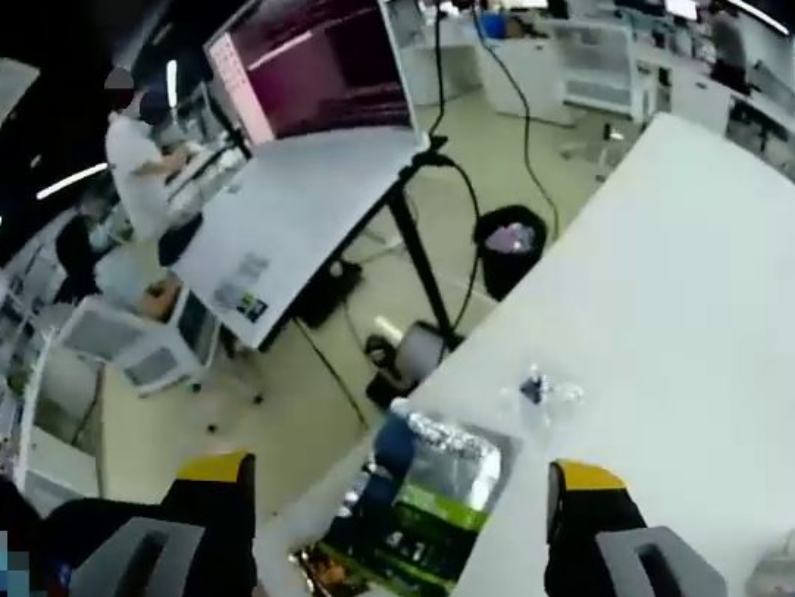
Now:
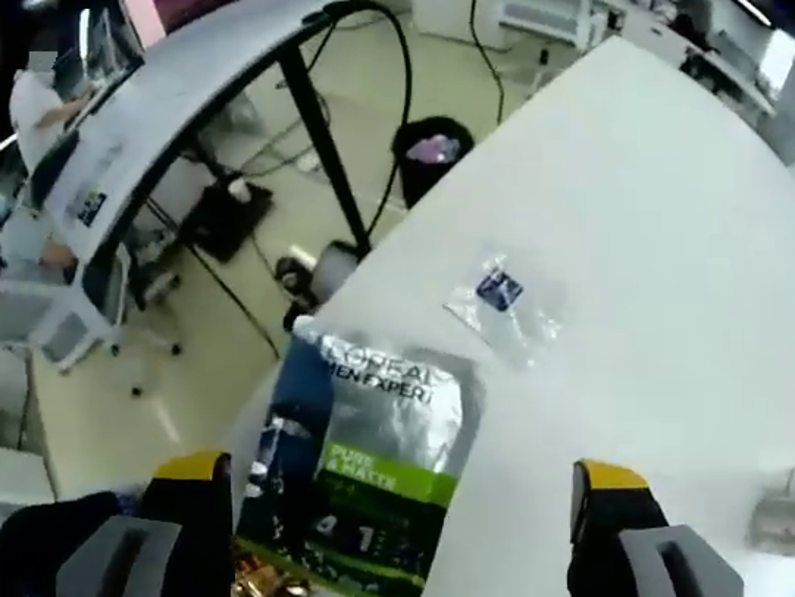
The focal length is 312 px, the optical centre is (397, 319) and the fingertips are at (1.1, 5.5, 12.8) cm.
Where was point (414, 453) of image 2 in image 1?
[462, 495]
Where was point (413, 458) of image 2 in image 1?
[462, 498]
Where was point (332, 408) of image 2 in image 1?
[412, 461]
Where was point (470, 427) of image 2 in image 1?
[502, 482]
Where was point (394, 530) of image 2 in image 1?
[439, 546]
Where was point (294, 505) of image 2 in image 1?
[373, 523]
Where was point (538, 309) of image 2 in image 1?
[562, 403]
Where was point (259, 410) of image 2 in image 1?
[356, 461]
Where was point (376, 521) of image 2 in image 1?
[428, 539]
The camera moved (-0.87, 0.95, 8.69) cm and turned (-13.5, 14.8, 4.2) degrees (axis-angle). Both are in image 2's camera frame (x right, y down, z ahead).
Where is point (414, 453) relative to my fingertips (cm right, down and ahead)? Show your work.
Same point in image 1: (462, 495)
Lens distortion: too large to triangulate
Estimated depth: about 15.2 cm
Right of the camera: about 0.9 cm
Down from the camera: about 7.0 cm
From the fingertips = (right, down, depth) - fingertips = (0.9, 7.0, 15.2) - (1.1, 5.5, 12.8) = (-0.2, 1.5, 2.4) cm
If I closed now, would that point be between the fingertips? no
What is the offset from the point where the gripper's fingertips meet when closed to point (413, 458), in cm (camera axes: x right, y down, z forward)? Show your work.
Same point in image 1: (462, 498)
Lens distortion: too large to triangulate
Estimated depth: about 15.1 cm
Right of the camera: about 0.9 cm
Down from the camera: about 7.2 cm
From the fingertips = (right, down, depth) - fingertips = (0.9, 7.2, 15.1) - (1.1, 5.5, 12.8) = (-0.2, 1.7, 2.3) cm
If I closed now, would that point be between the fingertips? no
